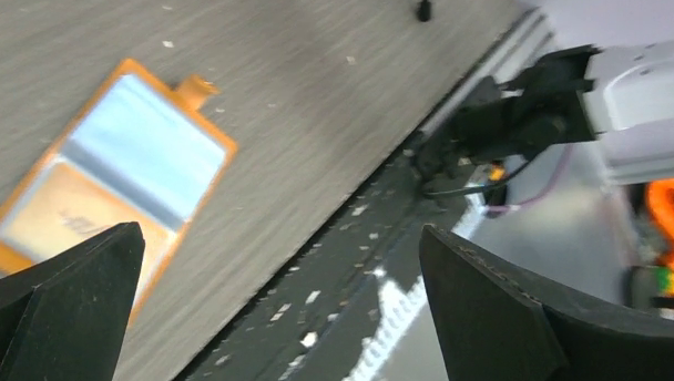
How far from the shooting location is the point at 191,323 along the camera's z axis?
331 mm

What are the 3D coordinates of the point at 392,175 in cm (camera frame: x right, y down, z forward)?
(5.4, -1.5, 48.4)

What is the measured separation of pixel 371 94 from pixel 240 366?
0.924 ft

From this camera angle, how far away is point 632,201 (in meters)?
0.84

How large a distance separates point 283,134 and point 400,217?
0.15m

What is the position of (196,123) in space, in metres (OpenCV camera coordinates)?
(-0.104, -0.050, 0.345)

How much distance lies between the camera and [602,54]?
0.44 metres

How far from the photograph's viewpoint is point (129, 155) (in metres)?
0.31

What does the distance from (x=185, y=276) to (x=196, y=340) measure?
0.05 metres

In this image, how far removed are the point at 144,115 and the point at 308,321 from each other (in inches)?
8.20

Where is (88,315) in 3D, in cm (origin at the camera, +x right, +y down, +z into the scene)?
(-5.6, 2.8, 10.3)

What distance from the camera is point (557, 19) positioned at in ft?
2.40

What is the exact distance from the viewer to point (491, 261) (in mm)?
110

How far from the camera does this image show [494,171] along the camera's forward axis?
1.862ft

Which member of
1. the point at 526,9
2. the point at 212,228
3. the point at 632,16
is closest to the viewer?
the point at 212,228

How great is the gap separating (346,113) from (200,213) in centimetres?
17.9

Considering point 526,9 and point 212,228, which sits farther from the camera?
point 526,9

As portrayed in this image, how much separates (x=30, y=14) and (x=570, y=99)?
426 mm

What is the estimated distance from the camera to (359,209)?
0.45 metres

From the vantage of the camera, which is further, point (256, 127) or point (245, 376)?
point (256, 127)

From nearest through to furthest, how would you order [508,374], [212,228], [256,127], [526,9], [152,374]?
[508,374]
[152,374]
[212,228]
[256,127]
[526,9]

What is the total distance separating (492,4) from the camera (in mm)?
662

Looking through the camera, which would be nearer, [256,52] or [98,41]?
[98,41]
